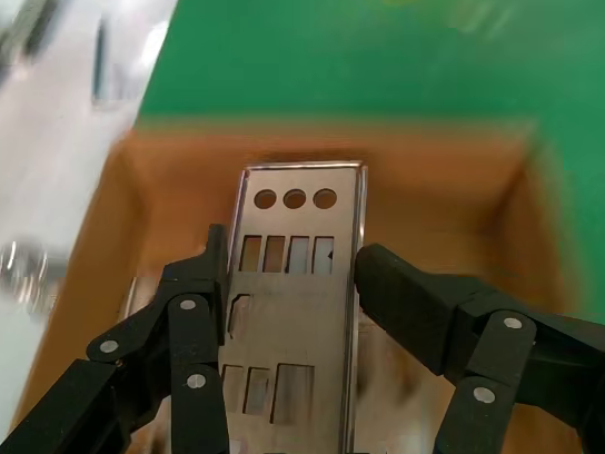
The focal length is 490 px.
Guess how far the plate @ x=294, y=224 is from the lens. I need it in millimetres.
Around 176 mm.
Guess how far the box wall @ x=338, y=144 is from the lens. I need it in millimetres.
Around 220 mm.
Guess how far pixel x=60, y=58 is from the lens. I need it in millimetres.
Around 513 mm.
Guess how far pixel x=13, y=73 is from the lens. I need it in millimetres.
Around 502 mm.
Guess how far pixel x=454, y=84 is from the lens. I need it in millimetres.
Around 332 mm.
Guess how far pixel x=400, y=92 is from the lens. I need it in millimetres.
Around 328 mm.
